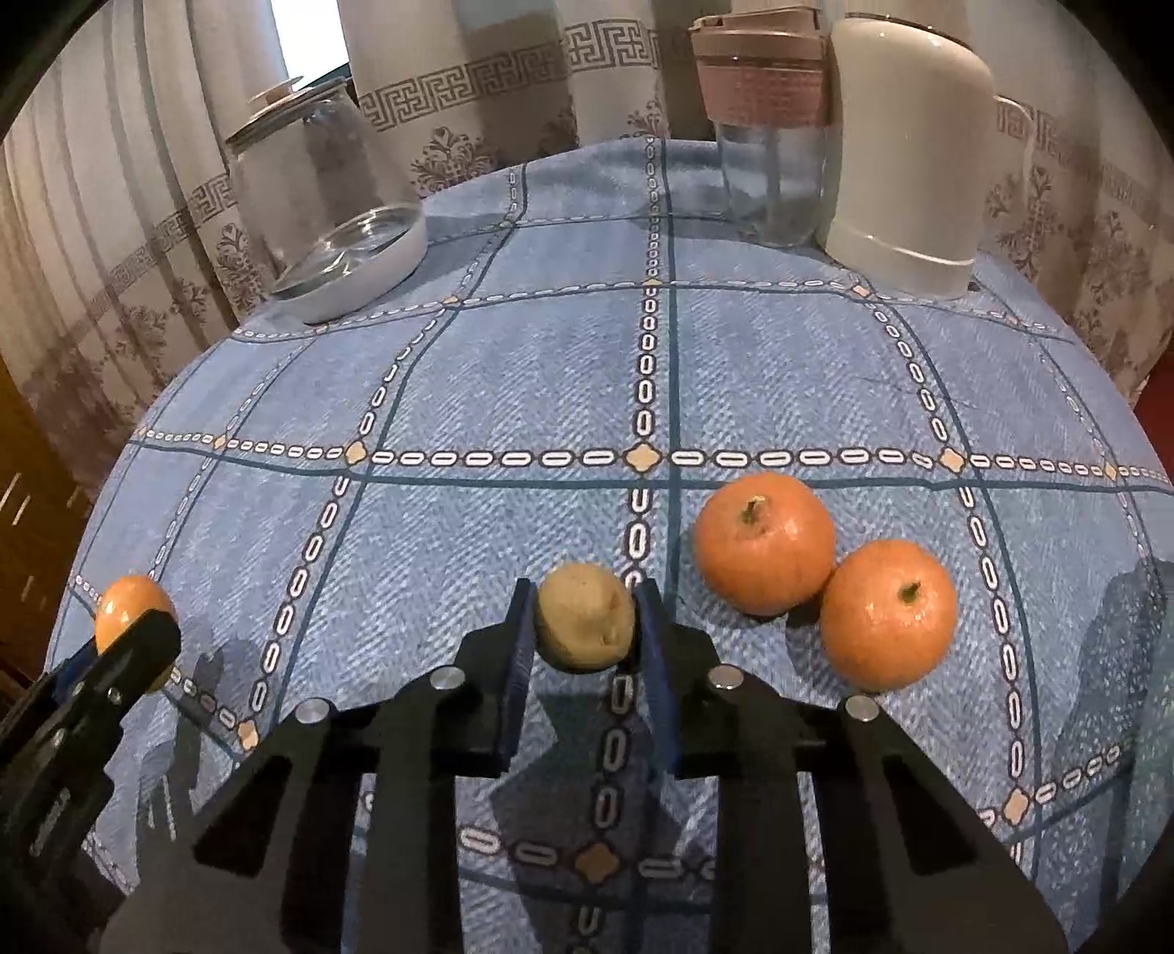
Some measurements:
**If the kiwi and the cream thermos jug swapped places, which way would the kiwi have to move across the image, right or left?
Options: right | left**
right

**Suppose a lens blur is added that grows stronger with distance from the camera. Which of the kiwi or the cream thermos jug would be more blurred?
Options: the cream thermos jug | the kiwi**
the cream thermos jug

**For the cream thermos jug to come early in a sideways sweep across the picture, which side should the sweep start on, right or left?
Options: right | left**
right

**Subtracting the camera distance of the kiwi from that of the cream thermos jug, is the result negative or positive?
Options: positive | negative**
positive

